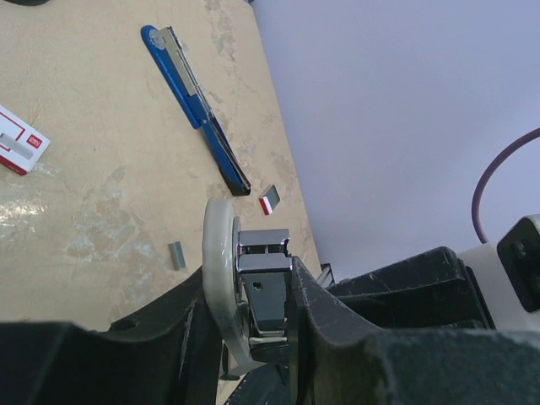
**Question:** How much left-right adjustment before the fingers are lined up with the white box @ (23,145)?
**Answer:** 205 millimeters left

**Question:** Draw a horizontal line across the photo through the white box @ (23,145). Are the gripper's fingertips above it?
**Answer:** no

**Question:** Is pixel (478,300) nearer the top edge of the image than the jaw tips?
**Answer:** no

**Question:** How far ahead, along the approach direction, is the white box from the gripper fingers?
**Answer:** approx. 143 millimeters

